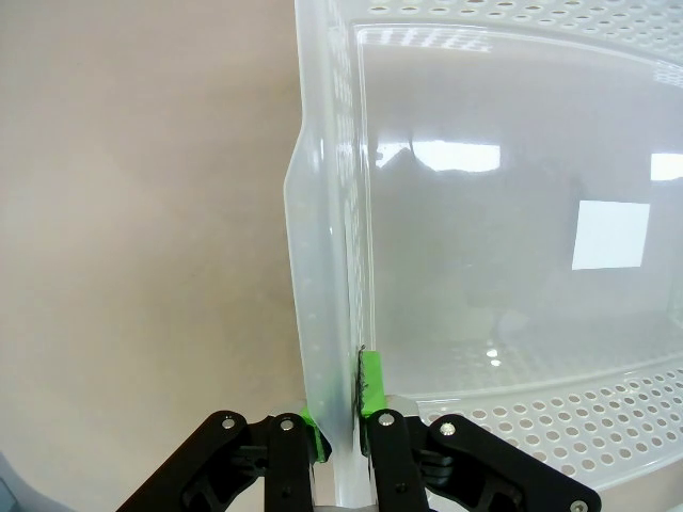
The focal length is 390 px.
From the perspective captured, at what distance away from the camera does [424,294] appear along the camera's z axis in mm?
180

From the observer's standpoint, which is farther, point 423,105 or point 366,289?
point 366,289

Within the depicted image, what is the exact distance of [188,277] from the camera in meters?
0.198

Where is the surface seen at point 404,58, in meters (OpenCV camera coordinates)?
(0.027, -0.086, 0.147)

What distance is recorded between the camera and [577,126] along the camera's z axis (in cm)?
14.9

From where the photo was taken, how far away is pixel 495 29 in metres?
0.138

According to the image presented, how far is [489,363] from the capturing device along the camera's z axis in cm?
18.9

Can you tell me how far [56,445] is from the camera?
276mm

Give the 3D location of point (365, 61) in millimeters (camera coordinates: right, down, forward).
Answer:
(11, -85, 149)

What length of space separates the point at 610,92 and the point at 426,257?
0.413 feet

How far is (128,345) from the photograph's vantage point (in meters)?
0.219

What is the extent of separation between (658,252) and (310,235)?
196 mm

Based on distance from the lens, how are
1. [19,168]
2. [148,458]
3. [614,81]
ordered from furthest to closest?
1. [148,458]
2. [19,168]
3. [614,81]

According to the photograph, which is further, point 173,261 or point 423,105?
point 173,261

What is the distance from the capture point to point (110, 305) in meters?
0.211

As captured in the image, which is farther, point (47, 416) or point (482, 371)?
point (47, 416)

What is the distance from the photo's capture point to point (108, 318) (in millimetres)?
214

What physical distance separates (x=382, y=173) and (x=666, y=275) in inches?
6.90

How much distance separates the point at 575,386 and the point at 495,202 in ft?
0.392

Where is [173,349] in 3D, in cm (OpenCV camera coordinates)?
(-10.1, 5.3, 21.5)

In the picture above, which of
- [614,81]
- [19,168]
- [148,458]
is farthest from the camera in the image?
[148,458]

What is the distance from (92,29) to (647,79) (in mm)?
299

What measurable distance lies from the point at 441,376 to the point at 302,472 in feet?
0.419
